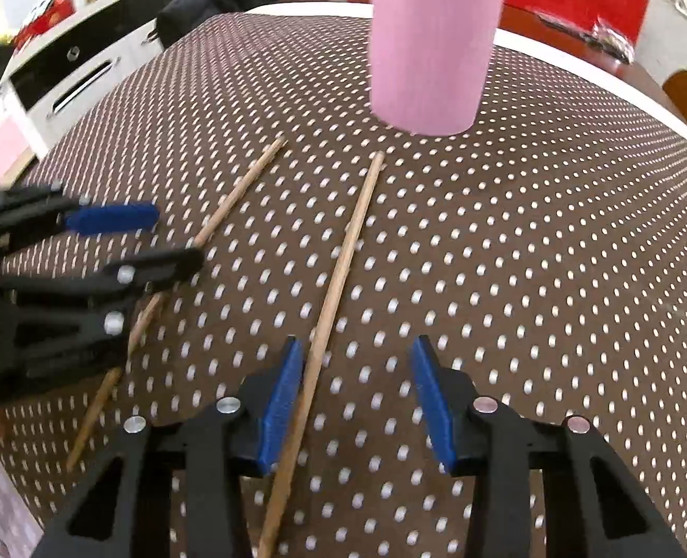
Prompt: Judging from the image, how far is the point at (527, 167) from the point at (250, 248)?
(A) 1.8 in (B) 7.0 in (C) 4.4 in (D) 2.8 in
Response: B

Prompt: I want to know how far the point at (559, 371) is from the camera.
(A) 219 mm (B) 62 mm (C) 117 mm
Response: C

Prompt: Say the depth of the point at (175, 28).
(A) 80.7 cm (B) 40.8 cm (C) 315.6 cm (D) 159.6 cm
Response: B

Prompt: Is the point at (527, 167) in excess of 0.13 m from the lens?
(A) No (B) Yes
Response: B

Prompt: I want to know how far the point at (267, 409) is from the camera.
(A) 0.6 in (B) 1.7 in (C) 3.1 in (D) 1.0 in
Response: C

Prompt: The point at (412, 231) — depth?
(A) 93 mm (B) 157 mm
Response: B

